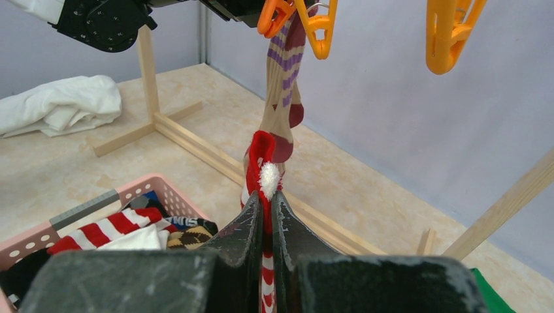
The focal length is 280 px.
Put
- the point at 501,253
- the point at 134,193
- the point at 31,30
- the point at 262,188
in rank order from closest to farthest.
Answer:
the point at 262,188
the point at 134,193
the point at 501,253
the point at 31,30

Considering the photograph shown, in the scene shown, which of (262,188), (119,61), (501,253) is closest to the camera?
(262,188)

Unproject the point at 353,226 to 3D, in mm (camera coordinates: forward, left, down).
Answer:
(522, -142, 126)

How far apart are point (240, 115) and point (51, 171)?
16.26 inches

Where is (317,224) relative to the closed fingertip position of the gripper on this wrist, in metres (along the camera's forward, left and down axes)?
(0.330, -0.072, 0.092)

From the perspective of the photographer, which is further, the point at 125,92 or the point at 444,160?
the point at 125,92

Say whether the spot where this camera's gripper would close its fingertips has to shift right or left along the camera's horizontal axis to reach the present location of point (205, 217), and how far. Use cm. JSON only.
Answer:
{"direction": "left", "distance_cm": 9.3}

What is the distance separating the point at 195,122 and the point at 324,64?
1.109 ft

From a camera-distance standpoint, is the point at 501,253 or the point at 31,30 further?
the point at 31,30

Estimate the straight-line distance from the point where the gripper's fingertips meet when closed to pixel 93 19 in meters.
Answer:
0.266

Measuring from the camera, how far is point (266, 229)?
10.7 centimetres

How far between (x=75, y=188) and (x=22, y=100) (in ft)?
0.764

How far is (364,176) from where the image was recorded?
638mm

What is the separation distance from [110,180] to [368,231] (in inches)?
18.83

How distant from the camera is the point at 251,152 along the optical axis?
0.159m

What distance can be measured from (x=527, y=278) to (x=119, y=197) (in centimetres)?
69.7

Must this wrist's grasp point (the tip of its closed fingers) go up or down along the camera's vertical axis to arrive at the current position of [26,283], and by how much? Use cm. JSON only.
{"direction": "down", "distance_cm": 11.2}

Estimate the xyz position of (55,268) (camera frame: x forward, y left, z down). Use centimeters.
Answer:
(3.2, 2.5, 1.3)

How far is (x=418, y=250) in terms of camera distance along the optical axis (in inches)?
19.69

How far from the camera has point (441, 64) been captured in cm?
16.2

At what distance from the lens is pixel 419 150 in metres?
0.596

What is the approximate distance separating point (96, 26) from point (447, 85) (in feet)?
1.803

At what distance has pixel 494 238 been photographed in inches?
21.77

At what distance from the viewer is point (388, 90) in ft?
1.947

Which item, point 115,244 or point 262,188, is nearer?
point 262,188

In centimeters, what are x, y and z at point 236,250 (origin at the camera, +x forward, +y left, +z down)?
(7.5, 1.1, 2.4)

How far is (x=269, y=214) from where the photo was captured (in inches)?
4.41
